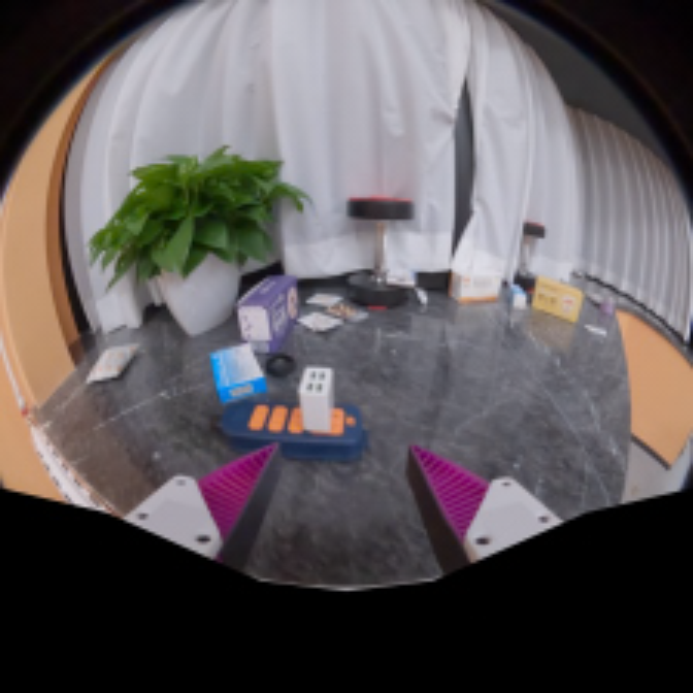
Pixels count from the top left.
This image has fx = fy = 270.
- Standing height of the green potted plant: 14.2 inches
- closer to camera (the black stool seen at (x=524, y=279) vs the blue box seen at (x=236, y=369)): the blue box
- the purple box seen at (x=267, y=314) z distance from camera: 17.7 inches
